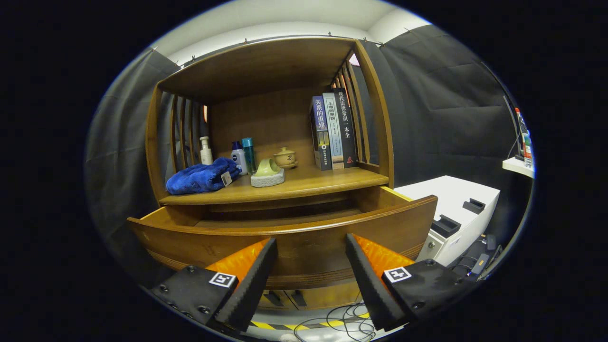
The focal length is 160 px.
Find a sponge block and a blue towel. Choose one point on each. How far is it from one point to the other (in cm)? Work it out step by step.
Sponge block: at (260, 181), depth ≈ 32.8 cm
Blue towel: at (197, 179), depth ≈ 30.7 cm
Gap across the image ≈ 16.3 cm
Depth gap = 32.8 - 30.7 = 2.1 cm
Straight-line distance = sqrt(gap across the image^2 + depth gap^2) = sqrt(16.3^2 + 2.1^2) = 16.4 cm
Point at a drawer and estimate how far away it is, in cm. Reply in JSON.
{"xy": [188, 234], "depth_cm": 13.0}
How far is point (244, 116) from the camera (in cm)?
58.7
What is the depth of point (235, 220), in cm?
42.5
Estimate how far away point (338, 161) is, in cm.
44.2
